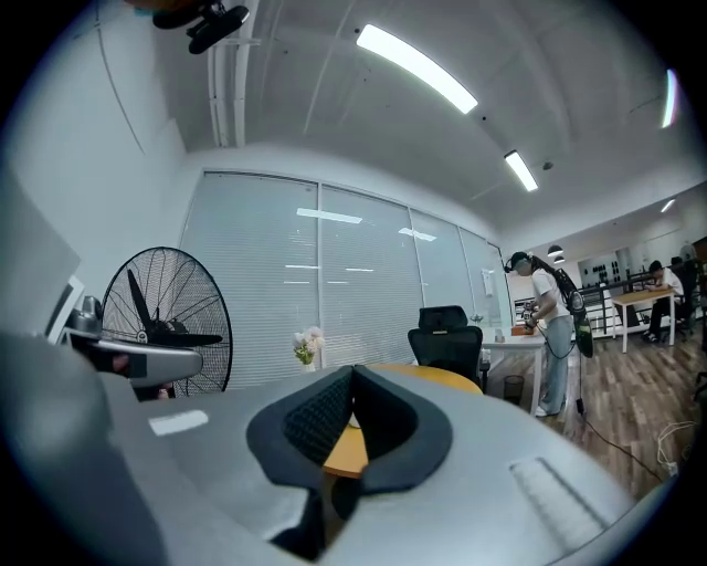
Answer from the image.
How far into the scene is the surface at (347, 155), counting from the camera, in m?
1.727 m
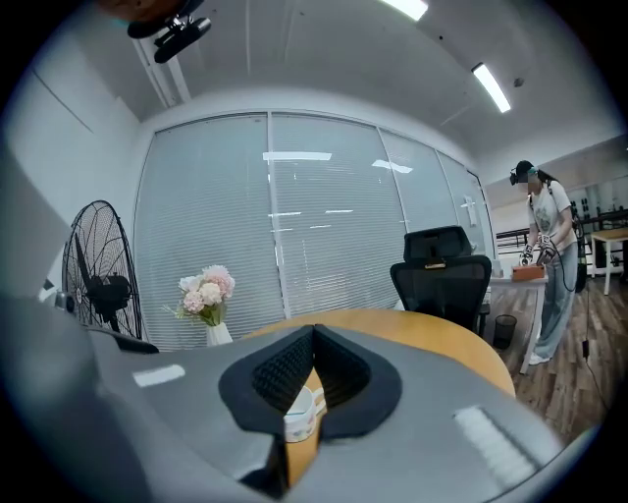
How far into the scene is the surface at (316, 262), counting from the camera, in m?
0.977 m
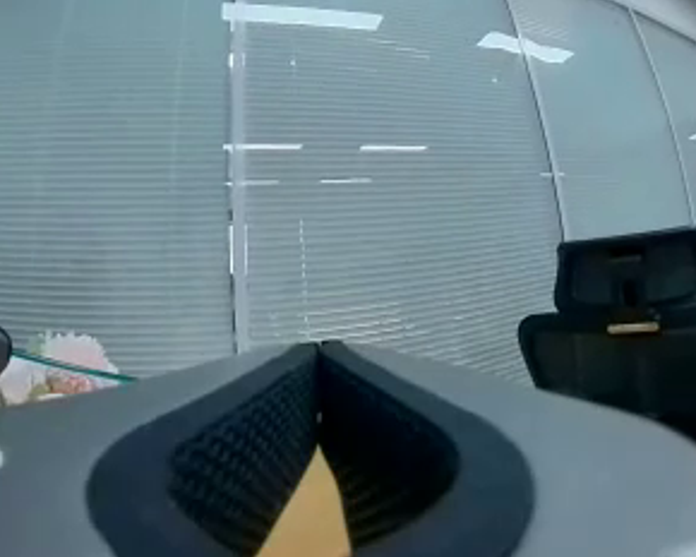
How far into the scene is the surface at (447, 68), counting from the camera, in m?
1.073 m
